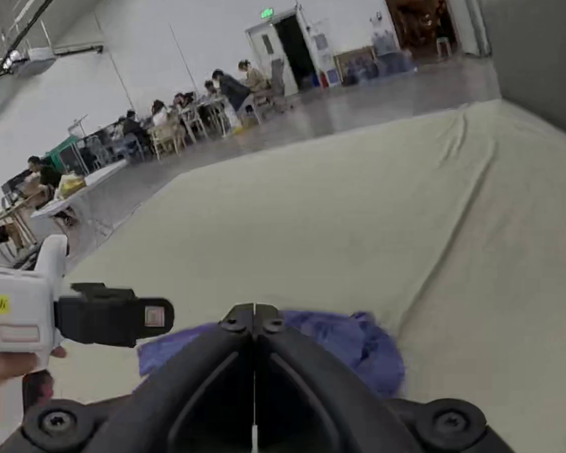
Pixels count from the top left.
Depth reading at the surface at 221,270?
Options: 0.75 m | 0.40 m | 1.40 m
0.75 m

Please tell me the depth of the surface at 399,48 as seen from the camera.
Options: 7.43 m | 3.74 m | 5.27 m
5.27 m

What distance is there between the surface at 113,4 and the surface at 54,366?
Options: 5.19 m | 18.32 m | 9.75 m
9.75 m

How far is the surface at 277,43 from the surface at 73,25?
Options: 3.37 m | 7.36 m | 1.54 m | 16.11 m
7.36 m

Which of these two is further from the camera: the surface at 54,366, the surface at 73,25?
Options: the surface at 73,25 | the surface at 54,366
the surface at 73,25

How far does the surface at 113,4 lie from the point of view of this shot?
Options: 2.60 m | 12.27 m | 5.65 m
5.65 m

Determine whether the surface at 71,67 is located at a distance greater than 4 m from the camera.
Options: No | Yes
Yes

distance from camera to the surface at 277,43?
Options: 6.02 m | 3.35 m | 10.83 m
6.02 m

